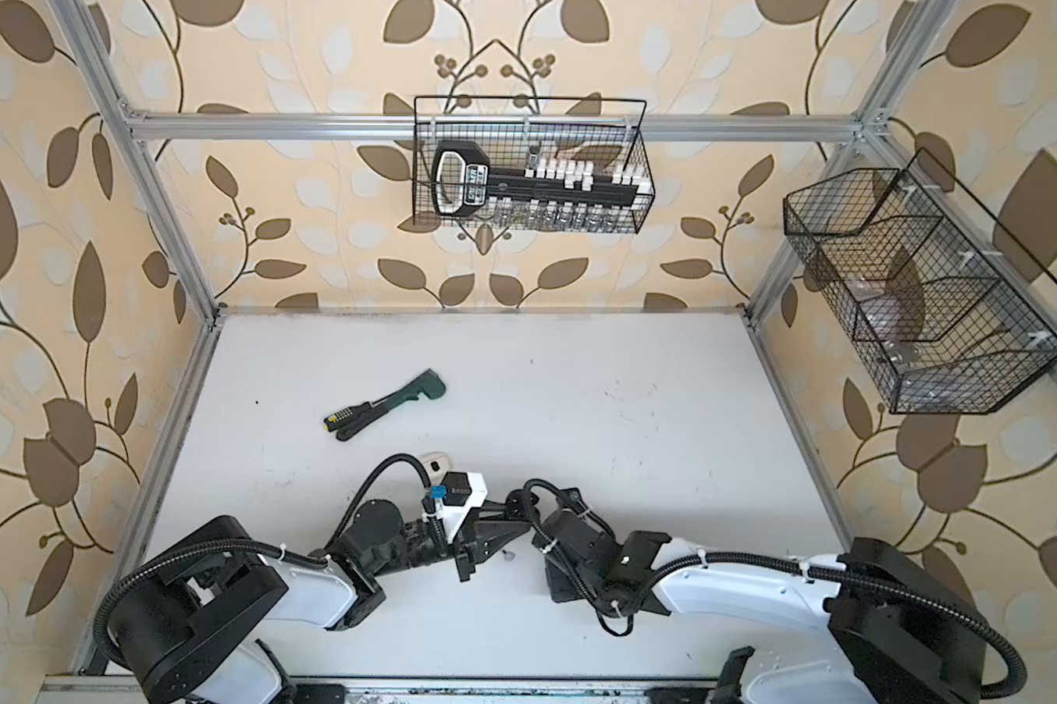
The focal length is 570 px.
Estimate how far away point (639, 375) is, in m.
1.112
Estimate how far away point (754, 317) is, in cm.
124.0
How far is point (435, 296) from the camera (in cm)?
124.1
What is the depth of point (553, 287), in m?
1.222
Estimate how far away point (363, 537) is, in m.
0.639
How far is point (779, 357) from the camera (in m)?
1.208
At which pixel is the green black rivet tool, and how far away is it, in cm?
(429, 386), 108.6 cm
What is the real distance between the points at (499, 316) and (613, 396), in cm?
30.8
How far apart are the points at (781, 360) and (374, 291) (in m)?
0.868
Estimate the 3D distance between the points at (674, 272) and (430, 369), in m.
0.549
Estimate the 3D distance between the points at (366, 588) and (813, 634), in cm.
44.5
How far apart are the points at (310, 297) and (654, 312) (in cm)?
74.3
